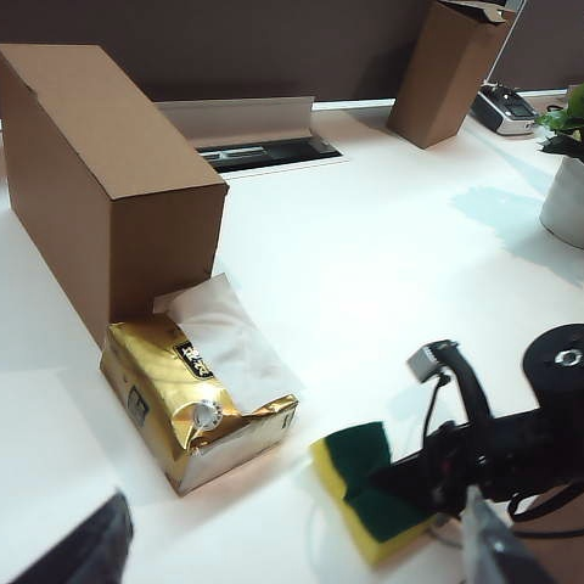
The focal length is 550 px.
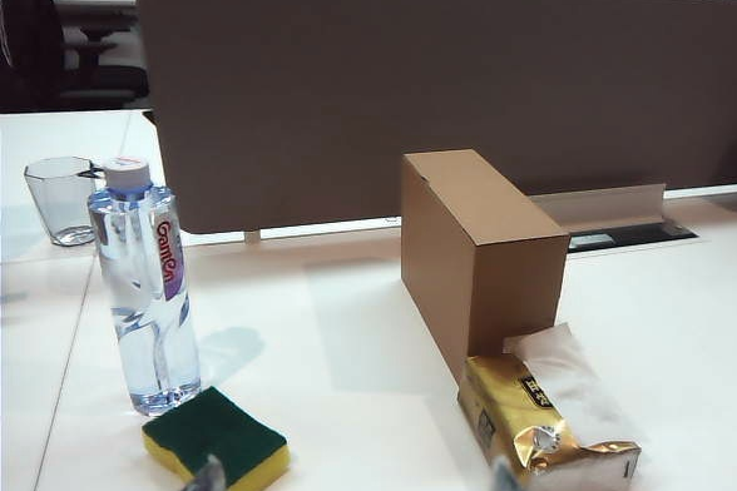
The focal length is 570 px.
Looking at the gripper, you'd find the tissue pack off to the right in this shot.
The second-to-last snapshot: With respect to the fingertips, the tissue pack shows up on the left side of the frame.
